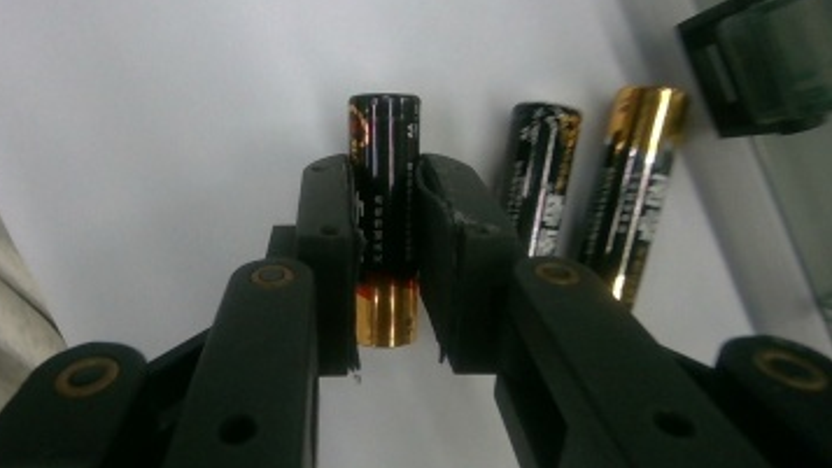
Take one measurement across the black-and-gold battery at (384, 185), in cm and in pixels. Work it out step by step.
Actual span: about 4.7 cm
Edge pixels: (384, 94), (384, 345)
Span in pixels = 345 - 94 = 251 px
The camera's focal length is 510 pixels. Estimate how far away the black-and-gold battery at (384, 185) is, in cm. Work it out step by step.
Distance from the camera = focal length * actual span / span in pixels = 510 * 4.7 / 251 = 9.5 cm
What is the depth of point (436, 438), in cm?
12.1
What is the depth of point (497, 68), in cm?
11.3
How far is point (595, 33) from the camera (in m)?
0.112
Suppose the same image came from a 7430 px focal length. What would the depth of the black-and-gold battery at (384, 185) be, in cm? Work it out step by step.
Distance from the camera = focal length * actual span / span in pixels = 7430 * 4.7 / 251 = 139.1 cm
